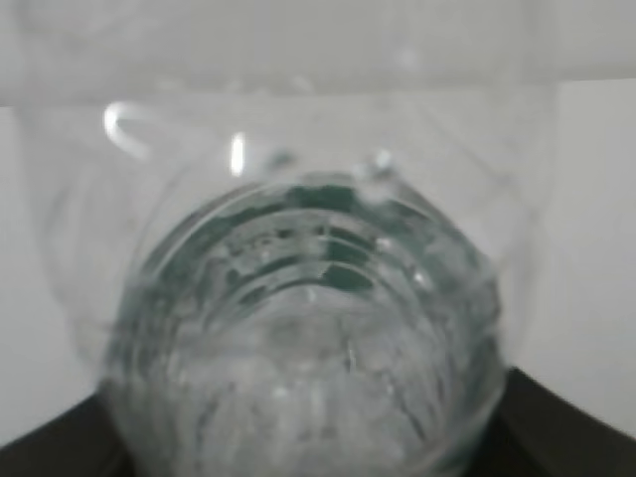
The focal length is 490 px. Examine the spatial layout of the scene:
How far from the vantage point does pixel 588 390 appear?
14.2 cm

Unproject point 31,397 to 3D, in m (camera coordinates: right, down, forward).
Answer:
(-0.100, 0.061, 0.169)

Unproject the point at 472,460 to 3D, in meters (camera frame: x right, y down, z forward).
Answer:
(0.026, 0.040, 0.083)

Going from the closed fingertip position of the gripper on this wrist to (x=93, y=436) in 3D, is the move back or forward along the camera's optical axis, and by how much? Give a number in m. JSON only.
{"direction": "back", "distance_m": 0.053}

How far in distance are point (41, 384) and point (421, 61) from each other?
0.290 m

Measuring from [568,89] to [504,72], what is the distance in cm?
4.9

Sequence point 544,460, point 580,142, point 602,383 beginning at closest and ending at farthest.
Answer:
point 544,460 < point 602,383 < point 580,142

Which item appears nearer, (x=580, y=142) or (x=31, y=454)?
(x=31, y=454)

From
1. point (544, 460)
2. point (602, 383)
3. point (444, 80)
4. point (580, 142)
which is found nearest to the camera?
point (544, 460)

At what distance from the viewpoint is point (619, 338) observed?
154 millimetres

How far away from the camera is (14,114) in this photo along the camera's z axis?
1.239 ft

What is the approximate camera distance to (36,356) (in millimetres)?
184

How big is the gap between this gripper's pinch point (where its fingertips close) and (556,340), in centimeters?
8.6

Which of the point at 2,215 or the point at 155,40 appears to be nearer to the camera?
the point at 2,215

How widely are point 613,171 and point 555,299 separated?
9.0cm

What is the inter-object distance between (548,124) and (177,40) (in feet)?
0.856

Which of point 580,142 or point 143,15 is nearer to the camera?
point 580,142

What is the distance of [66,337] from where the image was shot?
0.625ft

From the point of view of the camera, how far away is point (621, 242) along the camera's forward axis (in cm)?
18.8

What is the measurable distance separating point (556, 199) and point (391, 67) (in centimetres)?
17.3

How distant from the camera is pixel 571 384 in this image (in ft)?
0.475

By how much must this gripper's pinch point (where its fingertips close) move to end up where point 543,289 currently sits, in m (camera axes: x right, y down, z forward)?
(0.081, -0.001, 0.054)

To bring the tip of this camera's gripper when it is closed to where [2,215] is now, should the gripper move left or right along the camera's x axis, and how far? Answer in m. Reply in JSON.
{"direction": "left", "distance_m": 0.172}

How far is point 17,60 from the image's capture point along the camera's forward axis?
405 millimetres

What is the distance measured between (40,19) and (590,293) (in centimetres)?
41.1

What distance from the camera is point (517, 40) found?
317 mm

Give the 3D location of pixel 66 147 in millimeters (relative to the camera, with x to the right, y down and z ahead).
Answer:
(-170, -49, 328)
